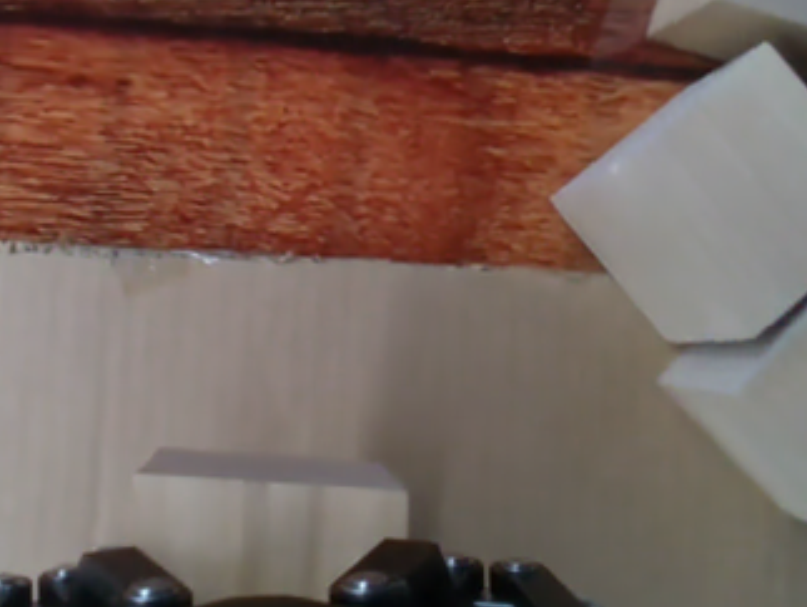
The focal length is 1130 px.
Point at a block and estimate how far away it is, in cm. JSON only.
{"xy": [733, 201], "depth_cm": 31.9}
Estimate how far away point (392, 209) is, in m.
0.378
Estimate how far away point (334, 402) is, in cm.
37.1
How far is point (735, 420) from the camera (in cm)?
33.3
